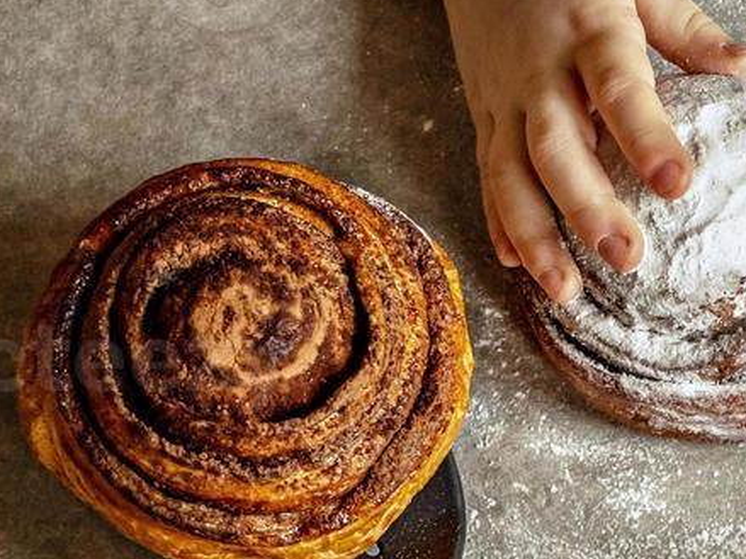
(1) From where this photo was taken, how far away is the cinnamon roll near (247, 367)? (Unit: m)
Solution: Approximately 0.555 m.
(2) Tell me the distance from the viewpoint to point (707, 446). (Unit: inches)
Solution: Around 25.5 in.
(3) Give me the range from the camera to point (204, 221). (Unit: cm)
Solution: Close to 56.6 cm.
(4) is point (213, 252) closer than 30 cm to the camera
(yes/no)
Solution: no
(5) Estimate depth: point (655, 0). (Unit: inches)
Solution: 25.2 in from the camera.
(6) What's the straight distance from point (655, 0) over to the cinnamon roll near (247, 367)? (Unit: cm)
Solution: About 17.0 cm apart.
